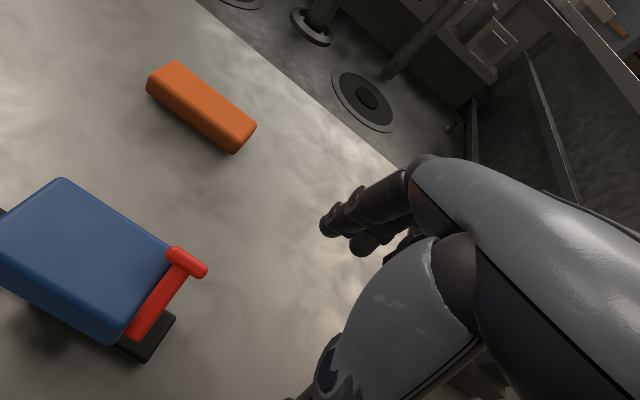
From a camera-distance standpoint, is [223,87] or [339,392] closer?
[339,392]

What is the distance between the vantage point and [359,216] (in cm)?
17.1

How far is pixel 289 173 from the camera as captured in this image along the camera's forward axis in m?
0.456

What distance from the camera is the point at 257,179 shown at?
0.420 meters

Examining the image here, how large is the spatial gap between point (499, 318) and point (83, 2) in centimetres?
52.3

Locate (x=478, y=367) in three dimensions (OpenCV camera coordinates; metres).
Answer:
(0.641, 0.677, 1.439)

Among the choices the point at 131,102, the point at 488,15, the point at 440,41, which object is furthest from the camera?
the point at 440,41

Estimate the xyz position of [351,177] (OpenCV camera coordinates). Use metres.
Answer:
(0.047, -0.033, 0.526)

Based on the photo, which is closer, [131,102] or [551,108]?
[131,102]

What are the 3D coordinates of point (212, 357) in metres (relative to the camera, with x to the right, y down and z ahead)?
(-0.088, 0.129, 0.293)

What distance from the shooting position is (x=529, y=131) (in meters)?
2.261

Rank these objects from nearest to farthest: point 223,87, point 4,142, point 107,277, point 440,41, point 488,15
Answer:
point 107,277 < point 4,142 < point 223,87 < point 488,15 < point 440,41

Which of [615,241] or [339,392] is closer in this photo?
[615,241]

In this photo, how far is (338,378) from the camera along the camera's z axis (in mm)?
97

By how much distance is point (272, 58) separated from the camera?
1.911 m

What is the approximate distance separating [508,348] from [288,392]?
0.294m

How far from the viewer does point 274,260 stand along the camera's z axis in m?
0.375

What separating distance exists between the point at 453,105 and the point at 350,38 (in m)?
1.028

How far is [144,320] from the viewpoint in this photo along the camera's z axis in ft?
0.684

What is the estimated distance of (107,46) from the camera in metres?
0.397

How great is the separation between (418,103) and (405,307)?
2.847 m

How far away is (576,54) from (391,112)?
129.2 centimetres

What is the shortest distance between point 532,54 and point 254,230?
10.773 ft
